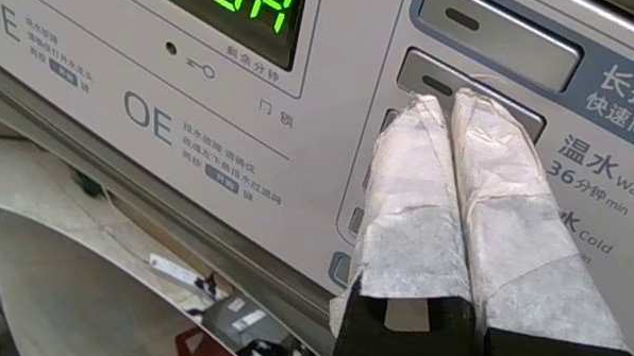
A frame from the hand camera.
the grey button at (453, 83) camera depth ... 12.5 cm
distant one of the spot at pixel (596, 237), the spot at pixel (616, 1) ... the spot at pixel (596, 237)
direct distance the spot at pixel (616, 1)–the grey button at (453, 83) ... 3.4 cm
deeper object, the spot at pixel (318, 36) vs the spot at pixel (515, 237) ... the spot at pixel (318, 36)
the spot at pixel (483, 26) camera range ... 11.4 cm
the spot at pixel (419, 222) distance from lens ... 9.6 cm
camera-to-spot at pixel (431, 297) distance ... 8.5 cm
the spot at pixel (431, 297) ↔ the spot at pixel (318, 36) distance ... 6.3 cm
